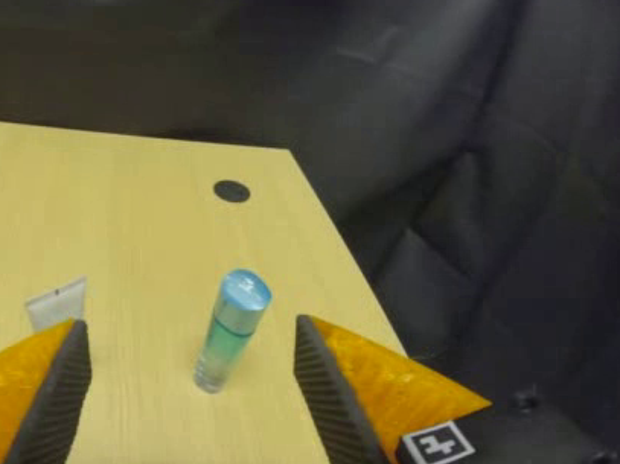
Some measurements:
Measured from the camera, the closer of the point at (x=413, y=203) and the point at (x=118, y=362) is the point at (x=118, y=362).
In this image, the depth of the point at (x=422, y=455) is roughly 85 millimeters.
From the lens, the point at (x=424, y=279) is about 1187 millimeters away.
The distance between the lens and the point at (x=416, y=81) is 881 millimeters.
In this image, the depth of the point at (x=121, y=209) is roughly 611 millimeters.
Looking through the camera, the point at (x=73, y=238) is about 538 millimeters away.
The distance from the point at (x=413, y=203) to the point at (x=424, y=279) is 216 millimeters.
